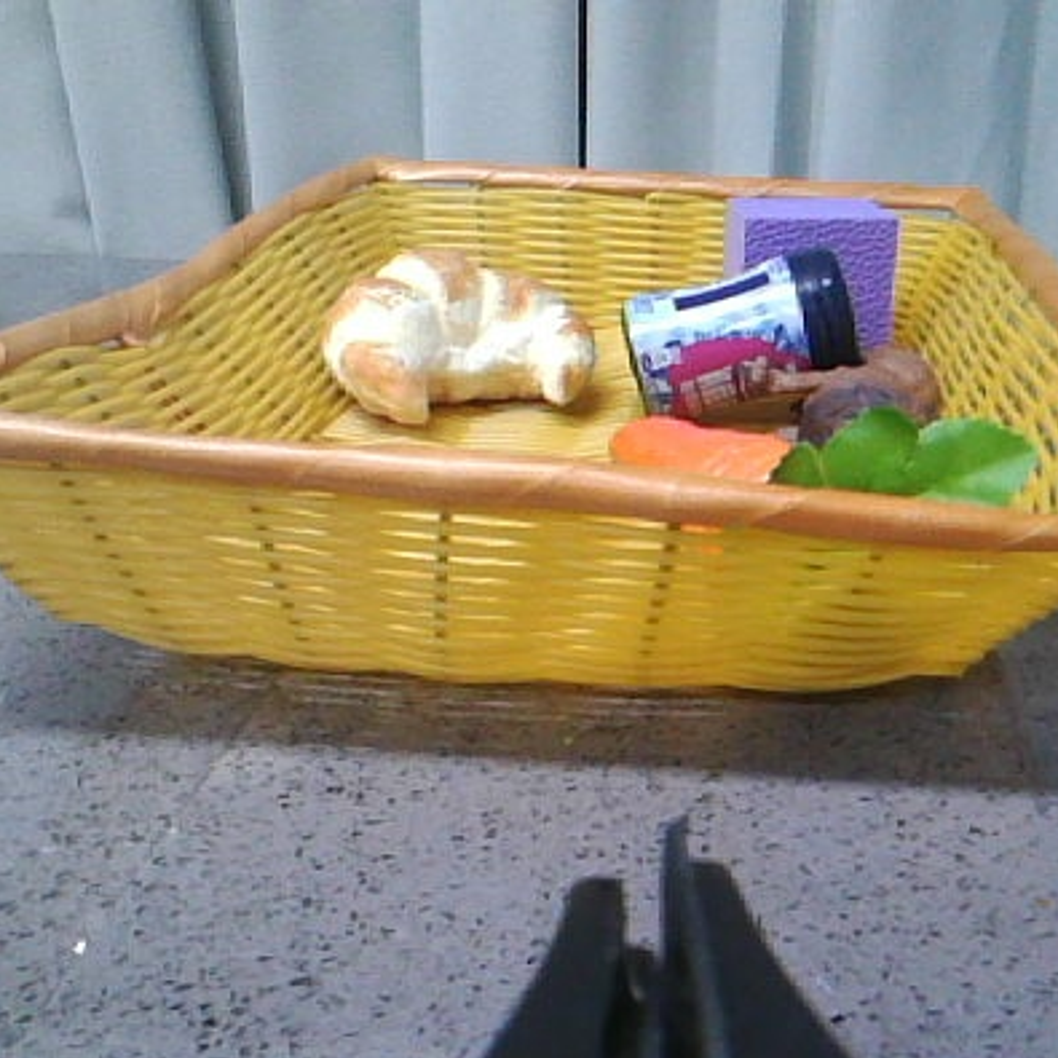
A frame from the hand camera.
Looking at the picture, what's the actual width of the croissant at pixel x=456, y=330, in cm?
My estimate is 5.7 cm.
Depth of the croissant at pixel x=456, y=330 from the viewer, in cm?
It's 47.8 cm away.
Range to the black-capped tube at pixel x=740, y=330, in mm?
The camera is 452 mm from the black-capped tube at pixel x=740, y=330.
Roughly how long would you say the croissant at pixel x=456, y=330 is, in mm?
It comes to about 95 mm.
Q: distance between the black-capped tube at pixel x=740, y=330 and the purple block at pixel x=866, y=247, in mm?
approx 78 mm
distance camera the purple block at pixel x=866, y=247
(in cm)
The depth is 49.5 cm.
